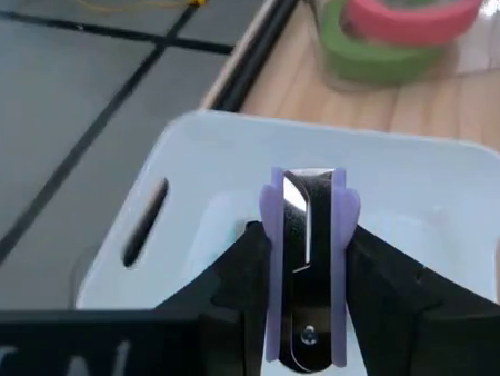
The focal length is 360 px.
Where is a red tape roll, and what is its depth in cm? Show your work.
Pixel: (428, 26)
Edge pixels: (346, 11), (477, 11)
Size in pixels = 477 - 346 = 131 px
Actual size: about 10.8 cm
Distance = focal length * actual size / size in pixels = 360 * 10.8 / 131 = 29.7 cm
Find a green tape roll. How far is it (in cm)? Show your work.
Pixel: (366, 62)
Edge pixels: (320, 24), (418, 77)
Size in pixels = sqrt((418 - 320)^2 + (77 - 24)^2) = 111 px
Actual size: about 10.0 cm
Distance = focal length * actual size / size in pixels = 360 * 10.0 / 111 = 32.4 cm
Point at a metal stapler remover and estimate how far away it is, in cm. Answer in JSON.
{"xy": [309, 275], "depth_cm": 9.4}
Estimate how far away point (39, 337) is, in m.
0.04
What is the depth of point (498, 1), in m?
0.37
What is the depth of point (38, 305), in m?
1.14
